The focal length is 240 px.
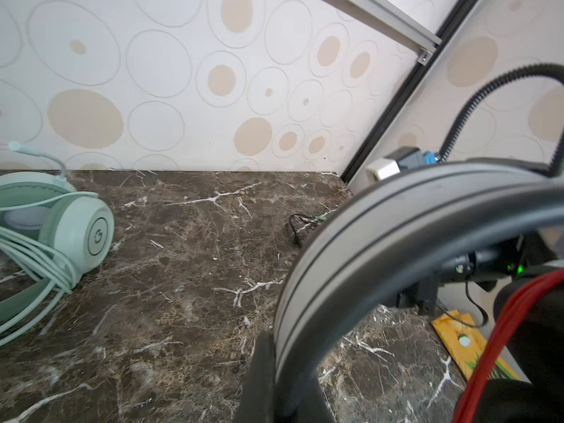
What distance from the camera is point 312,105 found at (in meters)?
0.625

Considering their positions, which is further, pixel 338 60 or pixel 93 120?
pixel 338 60

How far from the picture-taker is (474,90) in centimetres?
60.0

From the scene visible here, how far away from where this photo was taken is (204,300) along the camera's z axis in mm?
389

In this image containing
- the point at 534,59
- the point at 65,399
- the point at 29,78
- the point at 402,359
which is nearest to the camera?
the point at 65,399

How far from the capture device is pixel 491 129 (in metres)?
0.579

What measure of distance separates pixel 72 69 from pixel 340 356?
2.026ft

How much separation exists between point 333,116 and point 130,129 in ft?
1.664

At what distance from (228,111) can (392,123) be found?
1.773 feet

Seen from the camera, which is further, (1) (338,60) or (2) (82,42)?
(1) (338,60)

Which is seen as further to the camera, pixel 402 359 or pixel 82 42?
pixel 402 359

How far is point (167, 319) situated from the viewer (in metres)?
0.349

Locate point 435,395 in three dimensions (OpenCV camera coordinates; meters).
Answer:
(0.288, 0.321, 0.445)

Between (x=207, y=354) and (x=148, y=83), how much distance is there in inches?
17.10

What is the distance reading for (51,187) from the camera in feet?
1.024

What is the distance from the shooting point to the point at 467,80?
24.00 inches

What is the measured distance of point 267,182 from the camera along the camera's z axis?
671mm

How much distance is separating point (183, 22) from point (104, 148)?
26.4 cm

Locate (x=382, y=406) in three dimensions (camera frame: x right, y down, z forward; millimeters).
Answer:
(166, 301, 393)

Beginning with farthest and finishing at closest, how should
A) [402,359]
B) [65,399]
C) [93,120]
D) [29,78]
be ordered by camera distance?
[402,359]
[93,120]
[29,78]
[65,399]

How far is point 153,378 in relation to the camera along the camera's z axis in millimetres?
301

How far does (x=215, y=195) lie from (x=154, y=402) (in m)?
0.367

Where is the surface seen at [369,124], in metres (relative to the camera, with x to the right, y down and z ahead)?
(0.288, -0.267, 0.784)
